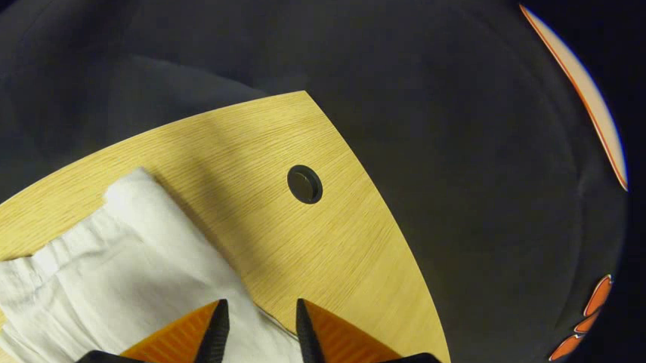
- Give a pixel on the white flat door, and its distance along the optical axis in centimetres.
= No white flat door visible.
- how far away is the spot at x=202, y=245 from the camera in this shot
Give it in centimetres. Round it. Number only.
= 19
